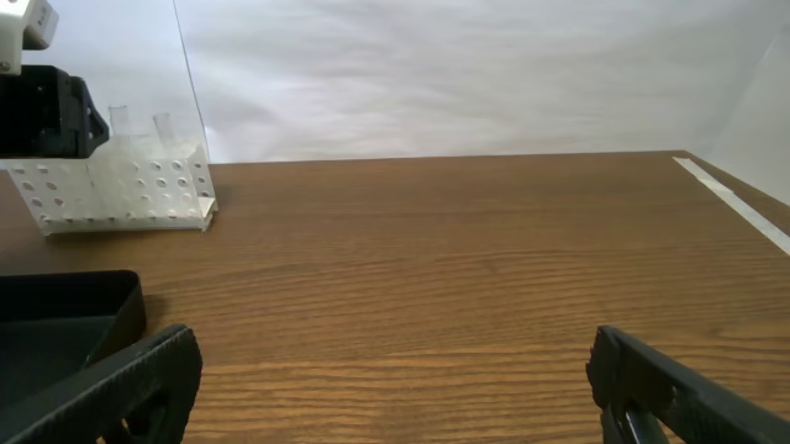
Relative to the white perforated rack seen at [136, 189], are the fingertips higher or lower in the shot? Lower.
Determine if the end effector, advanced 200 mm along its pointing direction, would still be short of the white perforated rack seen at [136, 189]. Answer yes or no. Yes.
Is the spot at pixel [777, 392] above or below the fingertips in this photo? Below.
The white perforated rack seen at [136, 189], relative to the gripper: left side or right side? Left.
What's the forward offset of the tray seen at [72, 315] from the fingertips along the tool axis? 15.1 cm.
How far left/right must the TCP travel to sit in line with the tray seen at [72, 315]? 28.0 cm left.
